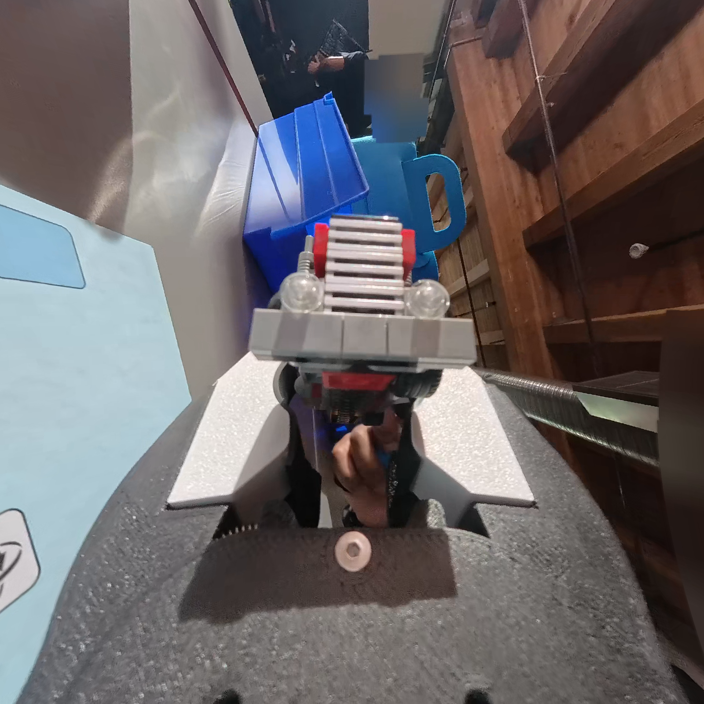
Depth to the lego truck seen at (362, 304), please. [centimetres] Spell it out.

seven centimetres

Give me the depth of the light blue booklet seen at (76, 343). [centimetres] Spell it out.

eight centimetres

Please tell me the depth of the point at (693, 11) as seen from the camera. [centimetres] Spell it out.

one hundred ninety-two centimetres

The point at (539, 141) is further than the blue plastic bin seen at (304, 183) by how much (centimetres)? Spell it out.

three hundred thirty-one centimetres

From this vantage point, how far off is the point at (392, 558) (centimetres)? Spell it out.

five centimetres

